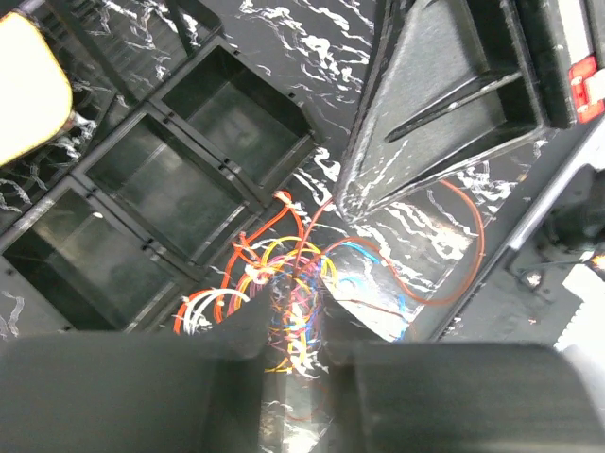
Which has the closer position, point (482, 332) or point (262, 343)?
point (262, 343)

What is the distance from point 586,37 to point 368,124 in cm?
6.9

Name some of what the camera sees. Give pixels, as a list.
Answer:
- cables (285, 274)

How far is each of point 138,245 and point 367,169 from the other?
327 mm

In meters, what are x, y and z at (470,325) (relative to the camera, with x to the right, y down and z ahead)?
(0.211, 0.121, 0.465)

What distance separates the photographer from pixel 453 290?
47.8 centimetres

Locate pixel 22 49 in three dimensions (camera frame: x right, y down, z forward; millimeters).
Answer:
(-354, -227, 459)

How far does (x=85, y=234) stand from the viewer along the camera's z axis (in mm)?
473

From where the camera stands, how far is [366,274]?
0.476 meters

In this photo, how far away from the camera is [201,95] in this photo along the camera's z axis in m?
0.492

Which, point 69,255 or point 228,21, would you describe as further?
point 228,21

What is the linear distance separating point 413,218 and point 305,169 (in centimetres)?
15.9

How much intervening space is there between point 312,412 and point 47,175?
0.462 metres

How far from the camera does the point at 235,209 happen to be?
446 millimetres

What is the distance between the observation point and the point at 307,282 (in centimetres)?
47.1

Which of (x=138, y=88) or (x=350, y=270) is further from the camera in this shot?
(x=138, y=88)

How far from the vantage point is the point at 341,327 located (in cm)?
8.8

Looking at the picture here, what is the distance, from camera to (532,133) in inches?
5.17
